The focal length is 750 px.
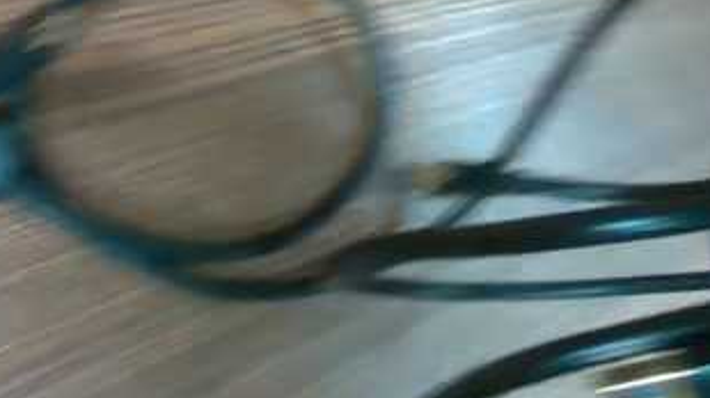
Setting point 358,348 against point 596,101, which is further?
point 596,101

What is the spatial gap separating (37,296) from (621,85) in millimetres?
226

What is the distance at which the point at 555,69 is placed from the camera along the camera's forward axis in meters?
0.280

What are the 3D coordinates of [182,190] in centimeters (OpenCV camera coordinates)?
(-4.5, -0.2, 21.0)

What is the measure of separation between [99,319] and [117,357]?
11 millimetres

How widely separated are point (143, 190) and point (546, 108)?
149 mm

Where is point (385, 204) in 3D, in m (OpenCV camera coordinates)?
(0.011, 0.002, 0.240)

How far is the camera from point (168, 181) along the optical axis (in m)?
0.209

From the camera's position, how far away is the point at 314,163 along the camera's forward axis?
22.9 cm

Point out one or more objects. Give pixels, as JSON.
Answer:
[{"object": "metal-tipped plug", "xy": [665, 396]}]

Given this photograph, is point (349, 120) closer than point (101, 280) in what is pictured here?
No

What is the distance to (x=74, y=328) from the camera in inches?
7.70

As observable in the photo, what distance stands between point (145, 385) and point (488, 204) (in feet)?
0.410

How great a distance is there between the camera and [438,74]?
0.253 m

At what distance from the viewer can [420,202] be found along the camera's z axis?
0.246 meters

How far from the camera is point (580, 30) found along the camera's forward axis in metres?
0.289

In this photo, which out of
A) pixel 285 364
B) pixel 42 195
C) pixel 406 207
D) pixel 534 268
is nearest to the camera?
pixel 42 195

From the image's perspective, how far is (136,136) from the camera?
206mm
